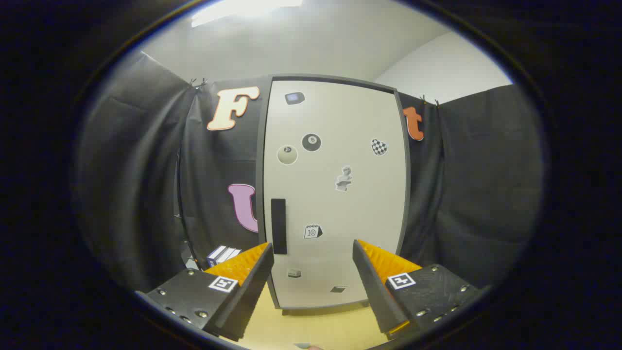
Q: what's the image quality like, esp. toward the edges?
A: Soft, with fisheye distortion and dark corners
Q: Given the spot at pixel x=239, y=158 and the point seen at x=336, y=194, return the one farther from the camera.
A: The spot at pixel x=239, y=158.
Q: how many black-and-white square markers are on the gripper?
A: Two, one on each side
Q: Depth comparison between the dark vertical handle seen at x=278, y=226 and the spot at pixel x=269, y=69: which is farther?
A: The spot at pixel x=269, y=69.
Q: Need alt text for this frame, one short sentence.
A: A fisheye view from a gripper facing a pale, dark-framed panel with stickers on it, between black curtains.
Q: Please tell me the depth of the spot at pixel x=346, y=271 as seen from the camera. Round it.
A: 36 centimeters.
